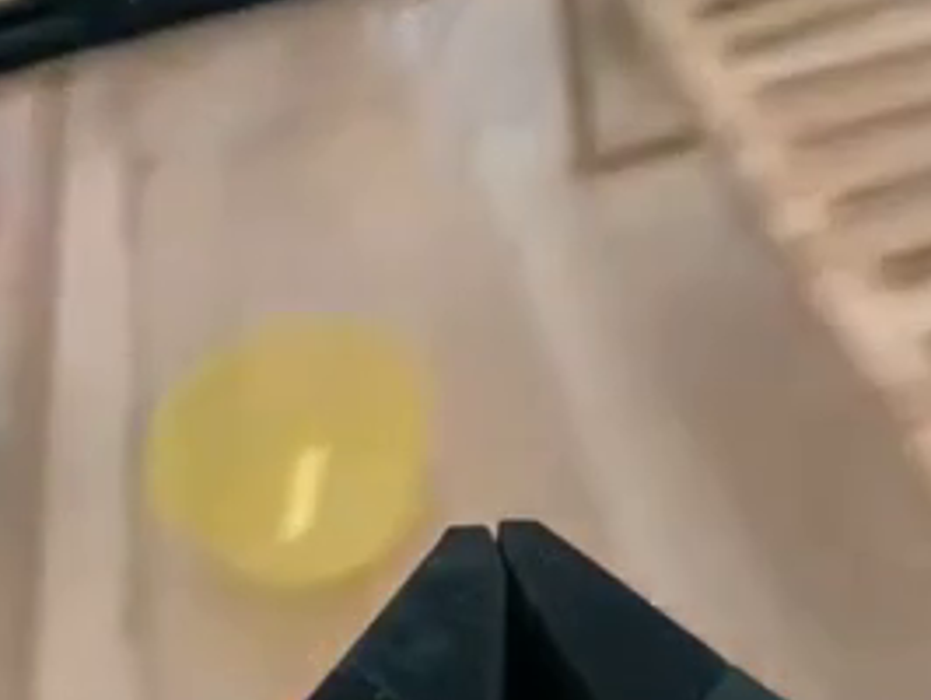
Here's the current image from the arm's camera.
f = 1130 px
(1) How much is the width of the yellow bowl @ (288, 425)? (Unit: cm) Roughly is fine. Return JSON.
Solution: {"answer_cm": 11}
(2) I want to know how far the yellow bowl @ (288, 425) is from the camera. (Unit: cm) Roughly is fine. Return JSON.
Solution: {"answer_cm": 50}
